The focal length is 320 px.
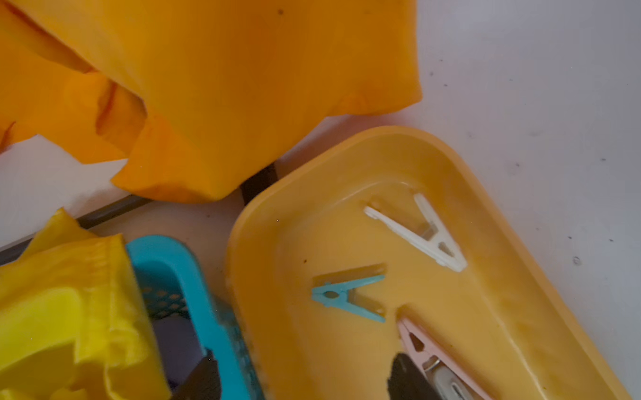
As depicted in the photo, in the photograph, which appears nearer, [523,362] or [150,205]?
[523,362]

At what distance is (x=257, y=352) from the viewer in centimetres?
18.8

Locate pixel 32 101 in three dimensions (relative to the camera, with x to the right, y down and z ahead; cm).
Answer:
(-28.8, -9.2, 30.2)

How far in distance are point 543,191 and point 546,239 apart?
0.033m

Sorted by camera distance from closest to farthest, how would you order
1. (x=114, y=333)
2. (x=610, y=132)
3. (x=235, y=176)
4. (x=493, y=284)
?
(x=114, y=333) < (x=235, y=176) < (x=493, y=284) < (x=610, y=132)

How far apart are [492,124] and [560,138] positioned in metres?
0.048

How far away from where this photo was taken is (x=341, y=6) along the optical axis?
13.4 cm

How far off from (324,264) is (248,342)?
8.9cm

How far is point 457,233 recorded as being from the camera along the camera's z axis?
0.238m

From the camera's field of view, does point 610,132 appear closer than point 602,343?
No

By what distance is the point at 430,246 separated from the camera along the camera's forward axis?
0.786 ft

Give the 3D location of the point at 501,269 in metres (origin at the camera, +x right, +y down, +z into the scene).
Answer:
(0.113, 0.040, 0.206)

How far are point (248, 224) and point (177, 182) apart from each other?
80 mm

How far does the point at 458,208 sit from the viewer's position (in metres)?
0.223

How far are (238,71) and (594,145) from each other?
26.5 centimetres

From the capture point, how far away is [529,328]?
206 millimetres

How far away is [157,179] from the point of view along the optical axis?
0.262 meters

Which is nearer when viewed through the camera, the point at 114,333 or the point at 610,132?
the point at 114,333

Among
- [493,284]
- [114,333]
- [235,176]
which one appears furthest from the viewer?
[493,284]

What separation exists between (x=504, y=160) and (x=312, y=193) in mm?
152

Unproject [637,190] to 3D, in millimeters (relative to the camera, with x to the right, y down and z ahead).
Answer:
(222, -6, 233)

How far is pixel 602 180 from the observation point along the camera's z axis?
0.239 meters

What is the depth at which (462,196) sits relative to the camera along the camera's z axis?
21.2 cm
